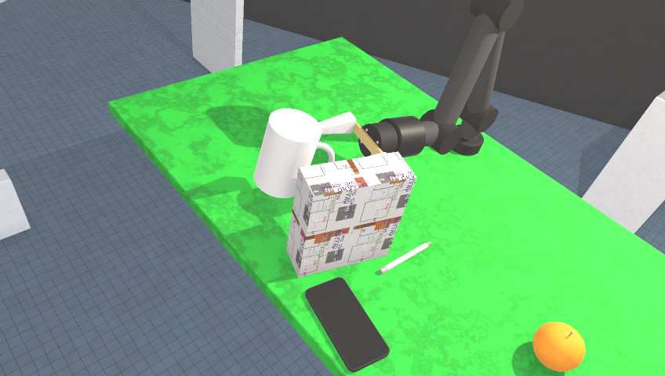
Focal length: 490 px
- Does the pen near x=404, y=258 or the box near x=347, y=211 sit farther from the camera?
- the pen
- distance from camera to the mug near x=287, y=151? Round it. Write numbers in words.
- seventy centimetres
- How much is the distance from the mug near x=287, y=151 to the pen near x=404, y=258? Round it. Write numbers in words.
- thirty-one centimetres
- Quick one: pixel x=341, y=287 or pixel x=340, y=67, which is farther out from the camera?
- pixel x=340, y=67
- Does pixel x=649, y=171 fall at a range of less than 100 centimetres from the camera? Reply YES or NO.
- NO
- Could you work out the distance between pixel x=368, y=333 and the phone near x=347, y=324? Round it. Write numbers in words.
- four centimetres
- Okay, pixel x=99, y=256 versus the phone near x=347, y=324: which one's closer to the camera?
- the phone near x=347, y=324
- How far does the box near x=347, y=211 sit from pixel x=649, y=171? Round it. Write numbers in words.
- one hundred seventy-eight centimetres
